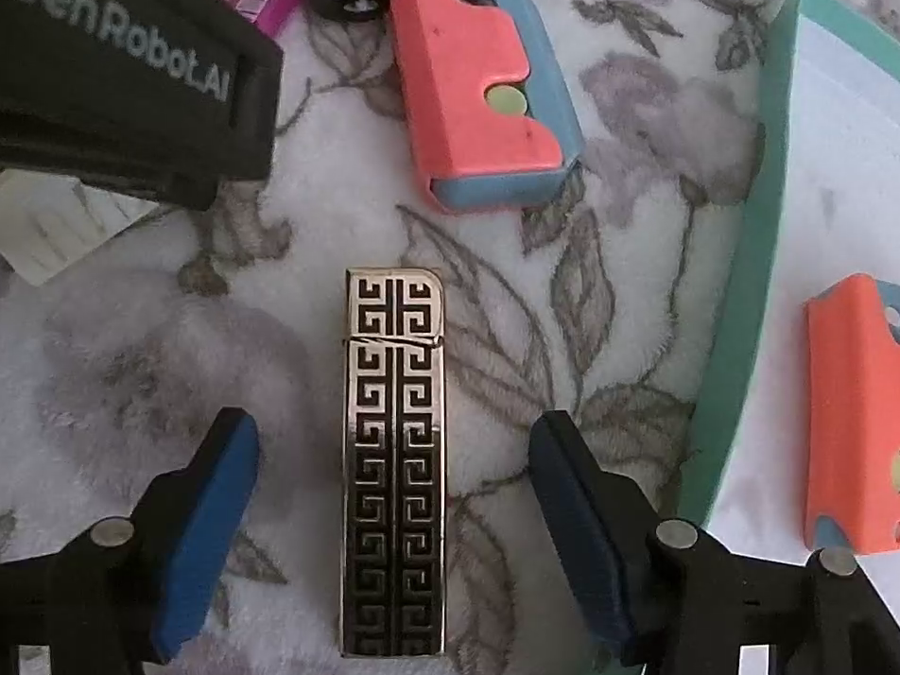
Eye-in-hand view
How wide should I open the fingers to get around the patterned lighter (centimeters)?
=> Probably around 1.9 centimeters.
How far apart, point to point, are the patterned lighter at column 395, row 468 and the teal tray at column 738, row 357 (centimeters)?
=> Straight line: 7.3 centimeters.
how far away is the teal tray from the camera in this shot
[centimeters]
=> I'd say 10.3 centimeters.
